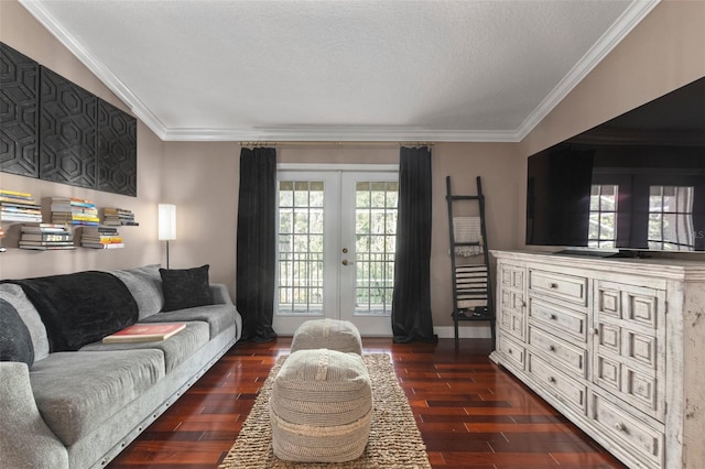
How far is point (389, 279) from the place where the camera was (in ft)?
14.8

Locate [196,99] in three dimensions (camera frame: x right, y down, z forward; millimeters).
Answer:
(-1512, -1309, 3619)

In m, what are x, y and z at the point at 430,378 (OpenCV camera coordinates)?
(0.66, 1.23, 3.18)

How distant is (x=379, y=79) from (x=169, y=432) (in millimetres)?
3013

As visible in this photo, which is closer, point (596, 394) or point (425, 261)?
point (596, 394)

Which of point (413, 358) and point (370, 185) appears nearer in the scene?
point (413, 358)

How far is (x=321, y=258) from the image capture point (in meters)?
4.51

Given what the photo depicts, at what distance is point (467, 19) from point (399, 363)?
2.87 m

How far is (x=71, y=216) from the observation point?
282 centimetres

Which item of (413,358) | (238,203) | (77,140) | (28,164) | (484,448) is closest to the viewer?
(484,448)

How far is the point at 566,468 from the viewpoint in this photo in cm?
196

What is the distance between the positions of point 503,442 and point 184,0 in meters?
3.26

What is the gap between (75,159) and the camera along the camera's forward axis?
295cm

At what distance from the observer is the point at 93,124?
317 cm

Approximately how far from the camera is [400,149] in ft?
14.4

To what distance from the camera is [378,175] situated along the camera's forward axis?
449 cm

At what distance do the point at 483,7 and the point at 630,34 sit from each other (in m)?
1.06

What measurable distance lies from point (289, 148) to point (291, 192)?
53cm

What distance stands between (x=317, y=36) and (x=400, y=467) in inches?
107

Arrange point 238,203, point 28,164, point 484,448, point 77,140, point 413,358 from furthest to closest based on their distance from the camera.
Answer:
point 238,203 → point 413,358 → point 77,140 → point 28,164 → point 484,448

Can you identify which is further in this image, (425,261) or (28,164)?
(425,261)

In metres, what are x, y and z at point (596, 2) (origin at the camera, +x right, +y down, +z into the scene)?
(1.47, -1.40, 2.25)

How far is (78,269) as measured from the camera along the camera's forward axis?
3.04 metres
